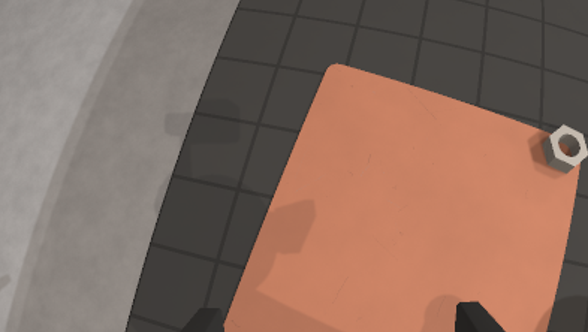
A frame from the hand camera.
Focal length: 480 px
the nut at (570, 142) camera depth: 352 millimeters.
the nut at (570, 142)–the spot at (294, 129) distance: 230 millimeters.
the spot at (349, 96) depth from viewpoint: 392 millimeters.
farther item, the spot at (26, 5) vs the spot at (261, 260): The spot at (26, 5).
